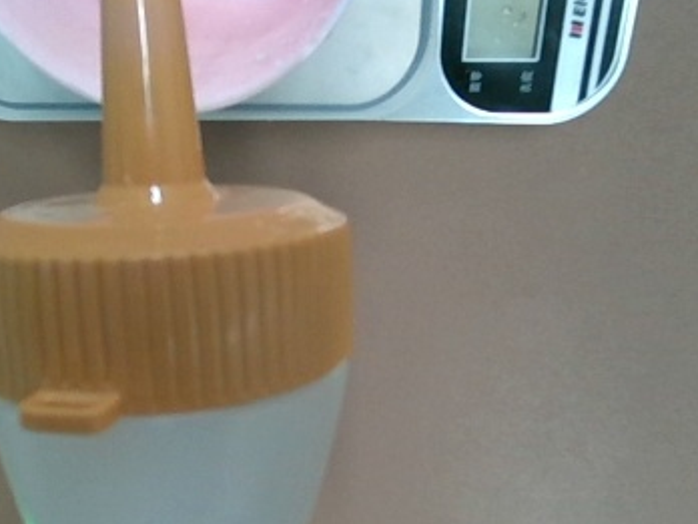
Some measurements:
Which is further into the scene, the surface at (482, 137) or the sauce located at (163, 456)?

surface at (482, 137)

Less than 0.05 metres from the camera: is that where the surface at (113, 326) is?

Nope.

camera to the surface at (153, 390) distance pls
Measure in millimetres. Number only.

84

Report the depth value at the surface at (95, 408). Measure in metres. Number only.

0.082

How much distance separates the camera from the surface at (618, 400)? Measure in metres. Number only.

0.297

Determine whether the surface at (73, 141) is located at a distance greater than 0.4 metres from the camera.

Nope.

